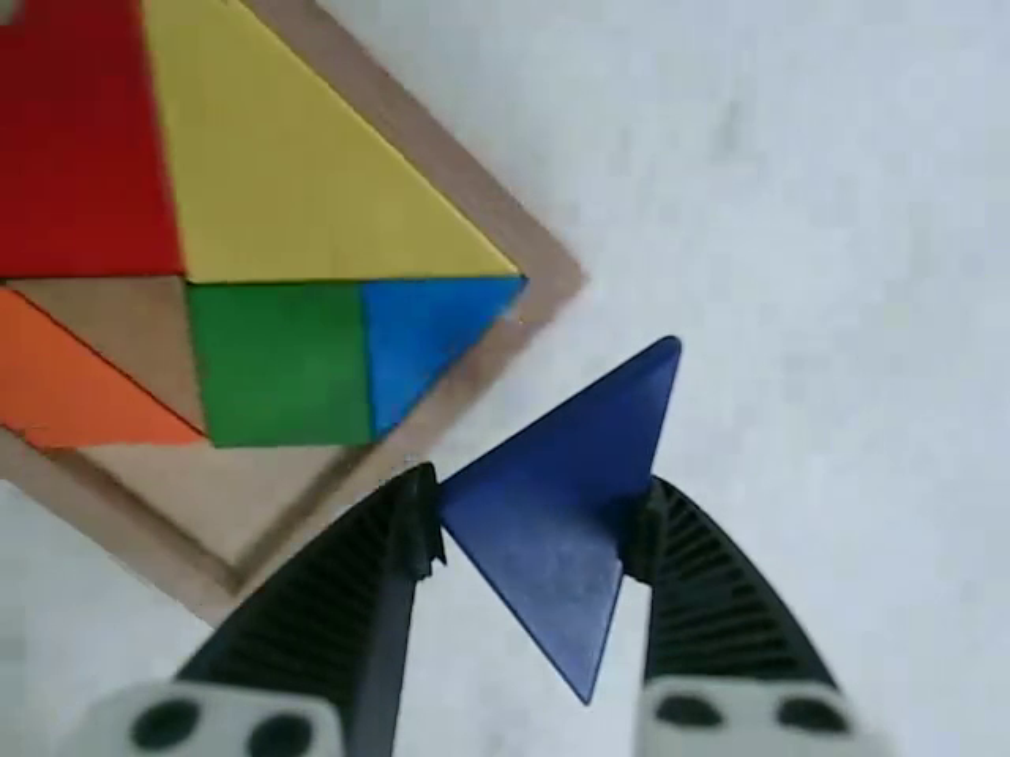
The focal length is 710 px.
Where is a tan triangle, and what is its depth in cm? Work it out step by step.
Pixel: (131, 319)
Endpoints: (104, 356), (165, 276)
Size in the image = √((165 - 104)² + (356 - 276)²) = 101 px
Actual size ≈ 2.2 cm
Distance = focal length × actual size / size in the image = 710 × 2.2 / 101 = 15.5 cm
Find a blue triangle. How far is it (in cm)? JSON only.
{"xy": [542, 511], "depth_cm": 12.6}
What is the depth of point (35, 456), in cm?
15.8
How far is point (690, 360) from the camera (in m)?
0.18
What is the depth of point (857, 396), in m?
0.19
